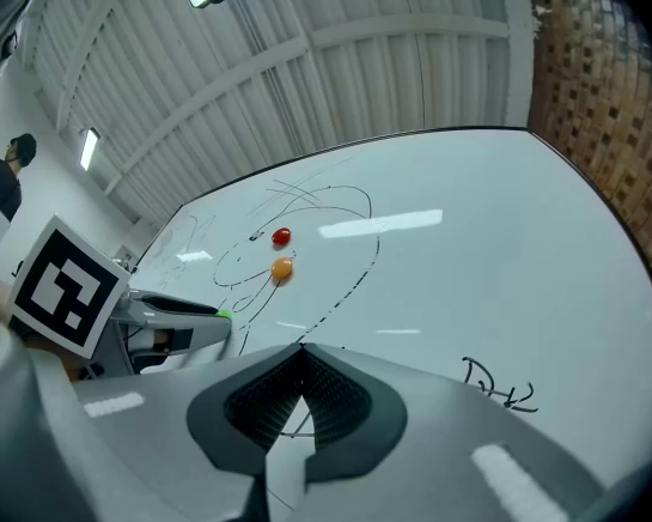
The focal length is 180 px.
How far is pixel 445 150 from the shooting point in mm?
267

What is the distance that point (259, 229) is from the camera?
29.5 cm

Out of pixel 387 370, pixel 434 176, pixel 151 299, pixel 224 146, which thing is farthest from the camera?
pixel 224 146

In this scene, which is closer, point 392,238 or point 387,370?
point 387,370

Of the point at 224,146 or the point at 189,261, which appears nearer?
the point at 189,261

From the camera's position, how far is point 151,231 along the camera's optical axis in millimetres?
2702

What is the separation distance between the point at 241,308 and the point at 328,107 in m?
1.594

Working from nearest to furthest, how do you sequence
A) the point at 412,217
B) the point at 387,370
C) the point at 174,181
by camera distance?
1. the point at 387,370
2. the point at 412,217
3. the point at 174,181

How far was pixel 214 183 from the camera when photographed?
1.912 metres

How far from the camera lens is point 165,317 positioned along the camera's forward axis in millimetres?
112

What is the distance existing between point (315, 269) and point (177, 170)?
2.720 meters

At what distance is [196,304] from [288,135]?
1.691 m

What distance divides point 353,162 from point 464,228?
0.243 meters

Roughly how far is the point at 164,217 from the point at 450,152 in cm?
409.0

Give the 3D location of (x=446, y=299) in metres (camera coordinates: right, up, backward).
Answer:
(0.104, -0.033, -0.142)

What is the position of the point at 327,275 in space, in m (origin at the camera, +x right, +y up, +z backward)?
(0.001, -0.016, -0.196)

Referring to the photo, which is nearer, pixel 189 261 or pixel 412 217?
pixel 412 217

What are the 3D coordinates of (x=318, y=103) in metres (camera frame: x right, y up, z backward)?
(-0.030, 1.232, -1.151)

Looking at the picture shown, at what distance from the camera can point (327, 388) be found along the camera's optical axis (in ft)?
0.265

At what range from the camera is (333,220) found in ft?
0.809

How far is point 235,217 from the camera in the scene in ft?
1.176

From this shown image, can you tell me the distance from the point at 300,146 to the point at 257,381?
5.890 feet

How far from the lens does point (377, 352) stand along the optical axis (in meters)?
0.136
